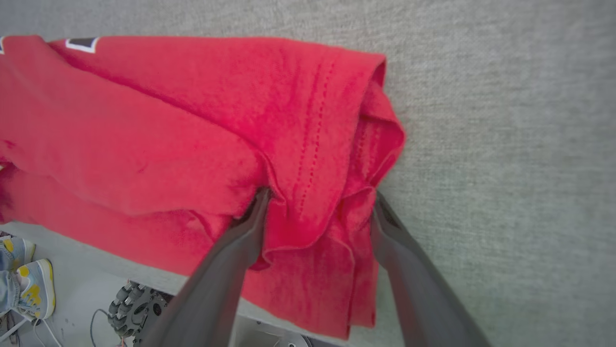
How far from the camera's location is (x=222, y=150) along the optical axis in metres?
0.098

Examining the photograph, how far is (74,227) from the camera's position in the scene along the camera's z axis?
0.161m

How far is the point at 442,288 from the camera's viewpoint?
2.38 inches

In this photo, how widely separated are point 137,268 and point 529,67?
0.224 meters

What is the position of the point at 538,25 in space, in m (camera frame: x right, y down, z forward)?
(0.067, -0.042, 0.064)

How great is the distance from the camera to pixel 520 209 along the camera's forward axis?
0.075 metres

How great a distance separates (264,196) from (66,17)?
181 mm

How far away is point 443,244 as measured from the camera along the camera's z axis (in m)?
0.086

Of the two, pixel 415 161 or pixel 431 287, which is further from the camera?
pixel 415 161

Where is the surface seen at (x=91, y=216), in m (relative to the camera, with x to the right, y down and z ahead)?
(-0.141, 0.029, 0.150)

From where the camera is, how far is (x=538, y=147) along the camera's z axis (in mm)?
70

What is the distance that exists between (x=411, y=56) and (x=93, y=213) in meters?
0.199

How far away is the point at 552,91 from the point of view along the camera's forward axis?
2.59 inches

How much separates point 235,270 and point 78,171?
12.4cm

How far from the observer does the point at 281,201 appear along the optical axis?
9.3 centimetres

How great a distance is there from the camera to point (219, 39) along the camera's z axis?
3.78 inches

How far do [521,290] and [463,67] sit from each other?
0.080m

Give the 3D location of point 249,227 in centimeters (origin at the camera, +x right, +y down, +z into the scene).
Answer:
(-2.0, 1.9, 8.1)

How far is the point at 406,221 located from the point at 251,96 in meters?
0.078

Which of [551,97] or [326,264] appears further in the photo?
[326,264]
